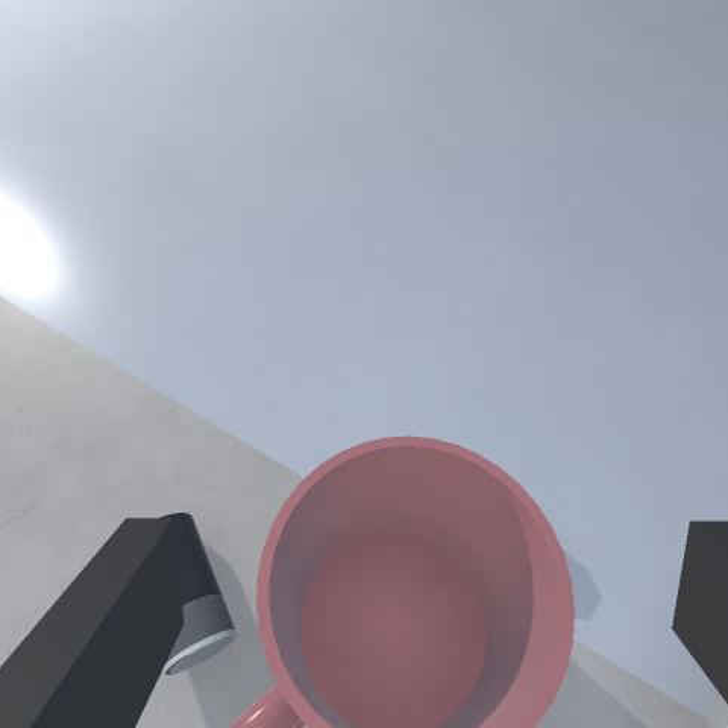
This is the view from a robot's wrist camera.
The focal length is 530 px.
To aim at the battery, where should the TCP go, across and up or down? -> 7.0 cm left / 7.4 cm down
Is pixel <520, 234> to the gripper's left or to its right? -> right
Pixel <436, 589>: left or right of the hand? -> right
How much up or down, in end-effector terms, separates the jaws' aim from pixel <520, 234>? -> 4.9 cm up
